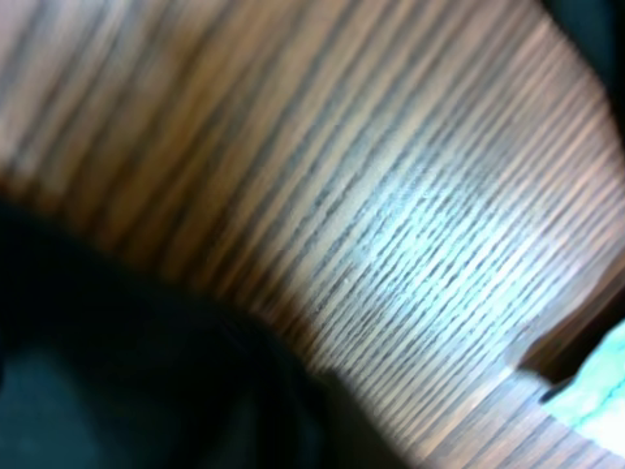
<question>Can you tell how far point (552, 94) is from the camera?</question>
<answer>85 mm</answer>
<question>Camera-to-point (530, 382) range?</question>
<answer>119 mm</answer>
<question>What's the camera's distance to point (546, 141)?</question>
<answer>89 mm</answer>
<question>please estimate depth for point (246, 194)</question>
<answer>83 mm</answer>
<question>In this picture, how far from the camera is point (504, 341)?</question>
<answer>111 mm</answer>
<question>distance from point (504, 341) to point (383, 154)?</question>
<answer>62 mm</answer>
<question>From the camera, how far is point (360, 164)?</question>
<answer>84 mm</answer>
